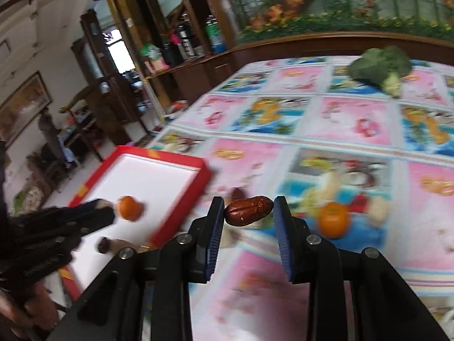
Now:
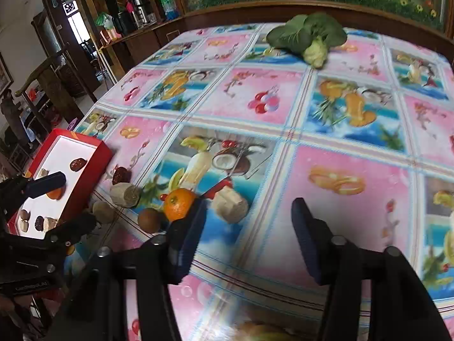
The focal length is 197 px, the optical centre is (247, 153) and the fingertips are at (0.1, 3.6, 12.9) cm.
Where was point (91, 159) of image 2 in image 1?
[195, 179]
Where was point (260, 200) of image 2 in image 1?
[394, 207]
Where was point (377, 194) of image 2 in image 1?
out of view
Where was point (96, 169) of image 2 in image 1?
[195, 190]
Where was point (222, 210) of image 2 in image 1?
[373, 219]
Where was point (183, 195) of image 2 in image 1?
[340, 207]
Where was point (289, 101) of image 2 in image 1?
[386, 126]
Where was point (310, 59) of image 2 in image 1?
[389, 89]
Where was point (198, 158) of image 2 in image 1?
[328, 176]
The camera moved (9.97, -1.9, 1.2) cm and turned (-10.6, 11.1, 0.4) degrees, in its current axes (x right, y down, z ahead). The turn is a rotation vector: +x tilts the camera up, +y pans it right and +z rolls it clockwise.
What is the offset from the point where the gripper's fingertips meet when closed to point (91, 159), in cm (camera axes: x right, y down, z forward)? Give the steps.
Same point in image 1: (195, 179)
Lens distortion: too large to triangulate
Depth ≈ 20.0 cm
Right of the camera ≈ -20.6 cm
Down from the camera ≈ 0.8 cm
Offset = (right, down, depth) - fingertips = (-20.6, 0.8, 20.0) - (0.1, 3.6, 12.9) = (-20.7, -2.8, 7.1) cm
Would the fingertips close on that exact spot? no
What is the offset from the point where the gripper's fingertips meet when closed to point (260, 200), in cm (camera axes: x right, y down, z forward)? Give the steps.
Same point in image 1: (394, 207)
Lens distortion: too large to triangulate
Depth ≈ 16.5 cm
Right of the camera ≈ 1.1 cm
Down from the camera ≈ 4.1 cm
Offset = (right, down, depth) - fingertips = (1.1, 4.1, 16.5) - (0.1, 3.6, 12.9) = (1.0, 0.5, 3.6) cm
Would the fingertips close on that exact spot? no
